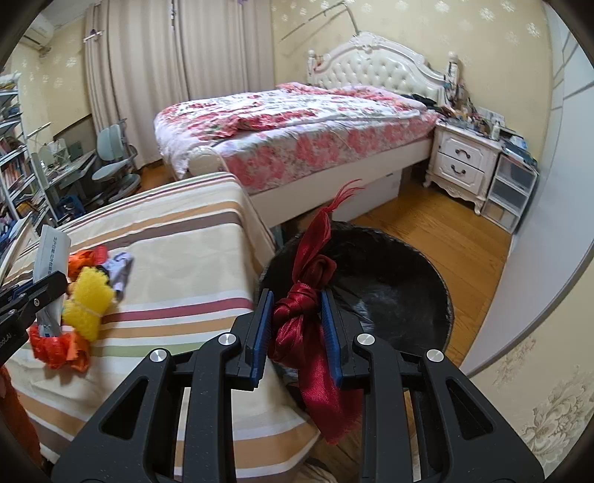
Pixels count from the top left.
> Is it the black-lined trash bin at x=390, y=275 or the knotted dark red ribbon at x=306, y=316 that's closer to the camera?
The knotted dark red ribbon.
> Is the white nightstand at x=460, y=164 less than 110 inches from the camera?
Yes.
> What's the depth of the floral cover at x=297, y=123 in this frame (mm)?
798 millimetres.
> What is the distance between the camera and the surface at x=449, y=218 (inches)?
52.0 inches.
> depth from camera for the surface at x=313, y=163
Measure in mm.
881 millimetres.
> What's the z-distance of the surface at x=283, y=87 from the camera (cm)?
213.7 centimetres.
